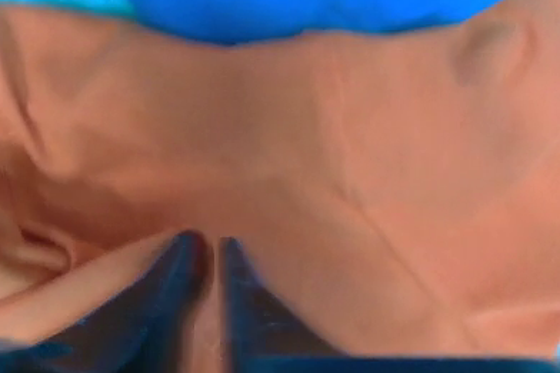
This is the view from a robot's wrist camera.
### depth from camera for the orange cloth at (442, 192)
No need to be exact. Write numbers in words.
Eighteen centimetres

### Does the orange cloth lie on the left-hand or right-hand side of the gripper?
Right

